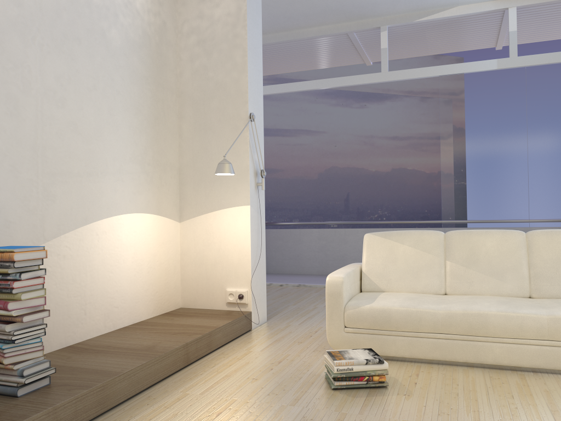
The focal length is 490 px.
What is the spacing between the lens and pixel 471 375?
2.95 meters

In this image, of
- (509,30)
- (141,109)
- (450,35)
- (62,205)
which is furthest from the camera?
(450,35)

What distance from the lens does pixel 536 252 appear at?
354 cm

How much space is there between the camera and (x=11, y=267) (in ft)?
7.59

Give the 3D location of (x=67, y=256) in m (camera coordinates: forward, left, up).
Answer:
(3.19, 1.40, -0.30)

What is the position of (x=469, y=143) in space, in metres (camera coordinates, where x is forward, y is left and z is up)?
(6.07, -2.36, 0.83)

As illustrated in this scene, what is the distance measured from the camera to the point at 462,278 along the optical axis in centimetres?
364

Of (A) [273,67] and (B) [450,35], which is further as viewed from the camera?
(A) [273,67]

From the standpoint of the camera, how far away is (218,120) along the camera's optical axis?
435 cm

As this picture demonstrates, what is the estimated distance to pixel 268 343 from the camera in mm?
3769

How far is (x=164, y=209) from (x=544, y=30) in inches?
231

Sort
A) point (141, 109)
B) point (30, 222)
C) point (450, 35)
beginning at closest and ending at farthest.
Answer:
point (30, 222) → point (141, 109) → point (450, 35)

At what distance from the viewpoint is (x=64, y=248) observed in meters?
3.17

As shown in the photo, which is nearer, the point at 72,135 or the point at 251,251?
the point at 72,135

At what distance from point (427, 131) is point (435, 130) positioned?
0.26 meters

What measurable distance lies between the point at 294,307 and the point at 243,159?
1847 millimetres

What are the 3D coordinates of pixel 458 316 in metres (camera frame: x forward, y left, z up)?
(3.12, -1.15, -0.68)

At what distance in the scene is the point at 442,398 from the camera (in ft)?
8.53

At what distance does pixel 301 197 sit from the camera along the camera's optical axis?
11.3 m

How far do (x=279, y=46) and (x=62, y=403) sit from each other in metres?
6.06

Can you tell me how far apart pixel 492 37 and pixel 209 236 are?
5.24 metres

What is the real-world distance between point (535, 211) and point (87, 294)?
16.6 feet

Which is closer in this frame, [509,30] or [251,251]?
[251,251]
